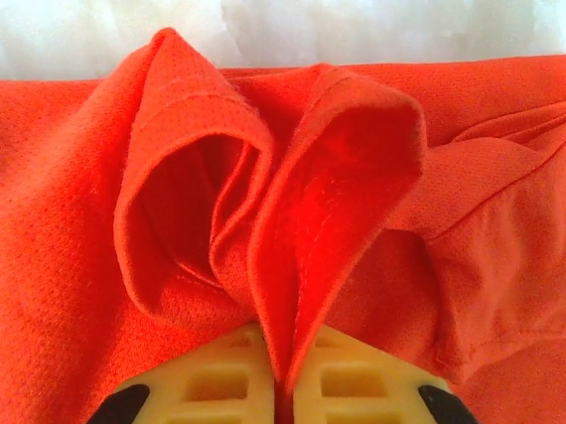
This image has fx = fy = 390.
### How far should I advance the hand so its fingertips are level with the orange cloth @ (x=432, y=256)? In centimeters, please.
4.4 centimetres.

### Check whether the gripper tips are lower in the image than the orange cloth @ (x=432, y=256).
Yes.

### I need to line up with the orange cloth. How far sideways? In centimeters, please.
Right 5.1 centimetres.

